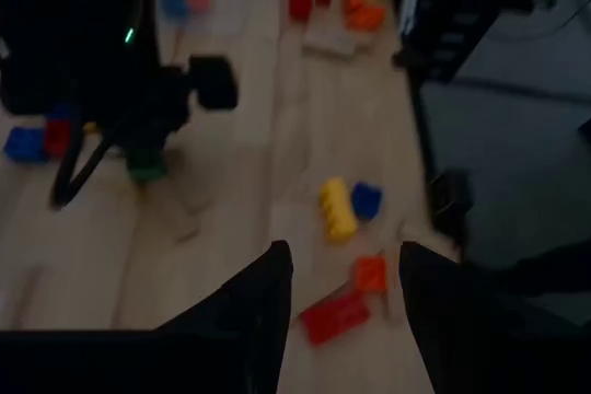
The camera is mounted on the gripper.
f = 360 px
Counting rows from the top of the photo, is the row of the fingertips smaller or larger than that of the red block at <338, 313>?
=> smaller
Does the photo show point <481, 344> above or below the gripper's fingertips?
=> below
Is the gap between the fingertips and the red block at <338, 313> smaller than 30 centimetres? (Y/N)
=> Y
